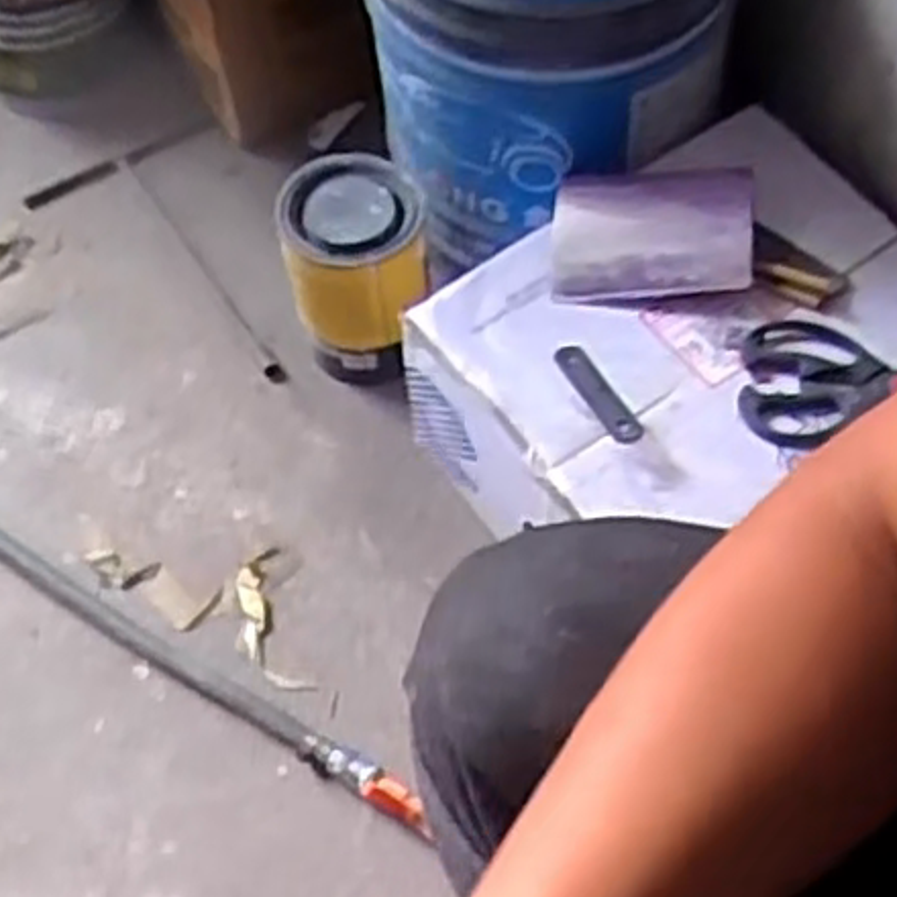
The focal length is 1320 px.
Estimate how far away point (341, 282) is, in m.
0.983
